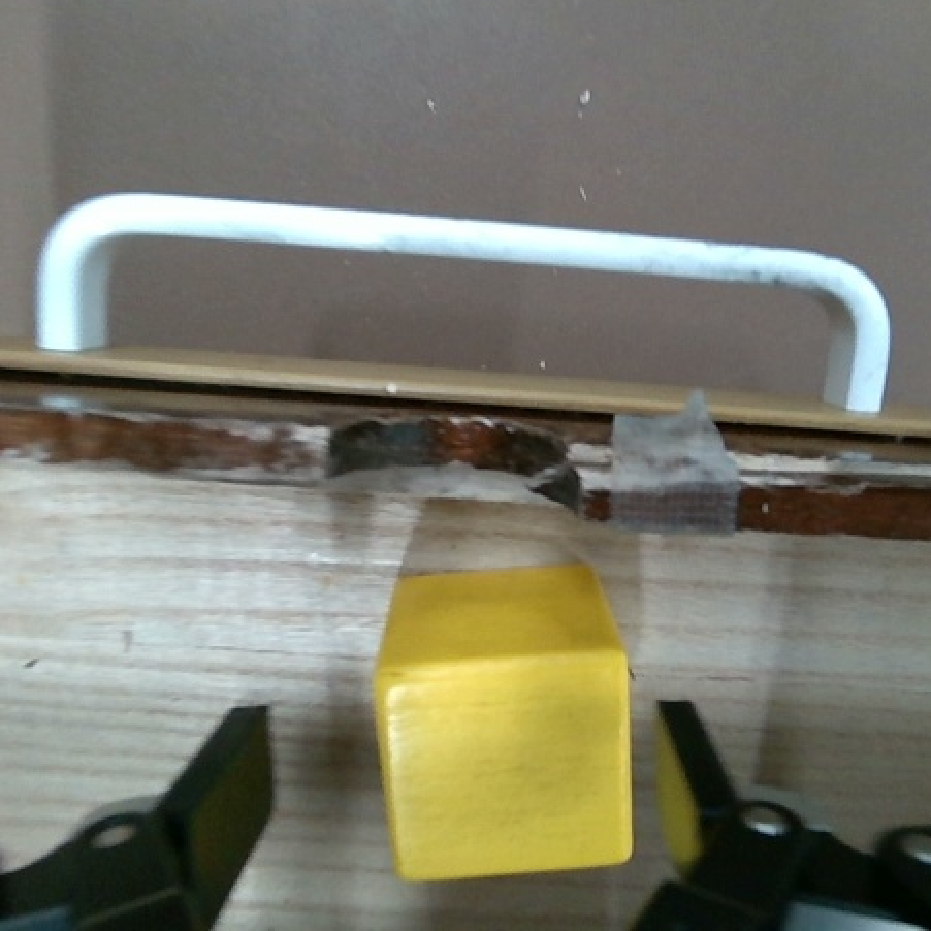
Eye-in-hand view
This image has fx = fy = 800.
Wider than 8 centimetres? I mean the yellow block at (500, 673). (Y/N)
N
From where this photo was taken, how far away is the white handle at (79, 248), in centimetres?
14.8 centimetres
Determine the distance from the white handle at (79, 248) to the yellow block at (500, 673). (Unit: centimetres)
11.1 centimetres
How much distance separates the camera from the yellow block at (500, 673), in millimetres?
143 millimetres
